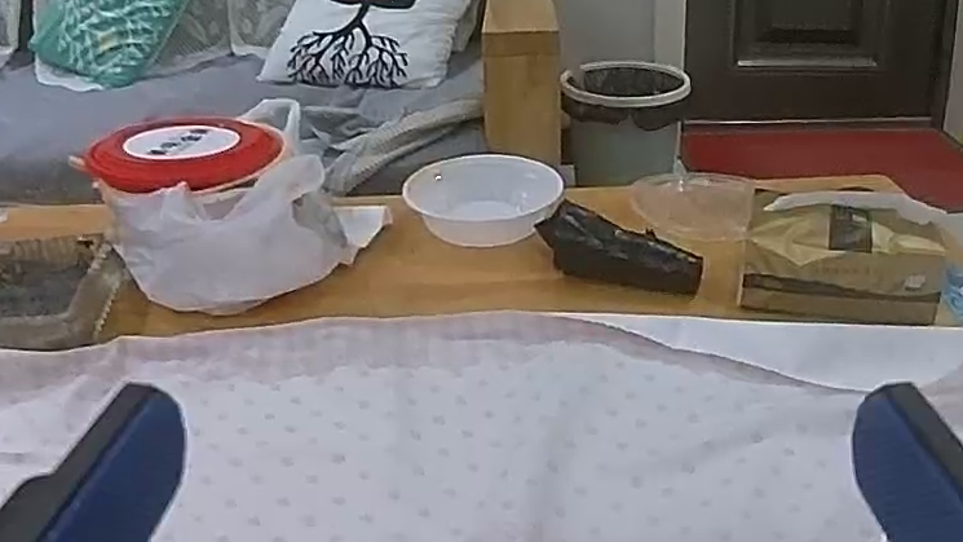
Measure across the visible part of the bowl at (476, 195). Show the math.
Physical size ≈ 13.9 cm
Edges: (405, 201), (560, 201)
Size in pixels = 560 - 405 = 155 px
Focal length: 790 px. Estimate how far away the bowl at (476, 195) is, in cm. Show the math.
Distance = focal length · physical size / size in pixels = 790 · 13.9 / 155 = 70.8 cm
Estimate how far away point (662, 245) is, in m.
0.611
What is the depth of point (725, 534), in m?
0.369
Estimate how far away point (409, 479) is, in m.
0.418
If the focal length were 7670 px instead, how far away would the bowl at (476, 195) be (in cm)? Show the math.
Distance = focal length · physical size / size in pixels = 7670 · 13.9 / 155 = 687.8 cm
